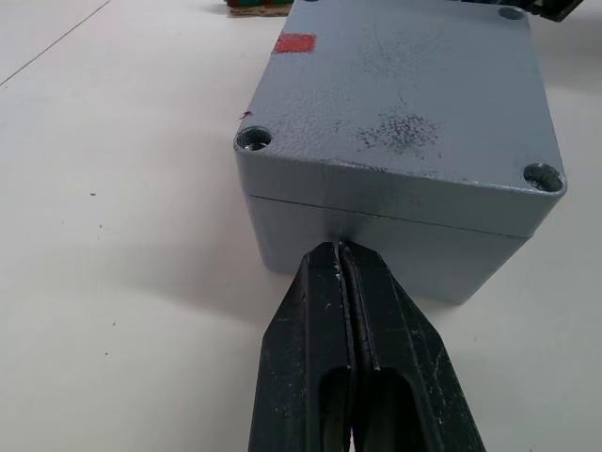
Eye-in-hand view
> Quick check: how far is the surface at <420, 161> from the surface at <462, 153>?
around 0.9 cm
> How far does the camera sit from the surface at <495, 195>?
around 7.3 cm
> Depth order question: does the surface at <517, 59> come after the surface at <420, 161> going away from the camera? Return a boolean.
true
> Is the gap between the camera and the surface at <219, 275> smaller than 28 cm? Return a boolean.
true
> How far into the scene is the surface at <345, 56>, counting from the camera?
around 9.7 cm
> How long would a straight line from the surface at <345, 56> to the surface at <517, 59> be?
around 4.7 cm
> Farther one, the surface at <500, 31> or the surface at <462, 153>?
the surface at <500, 31>
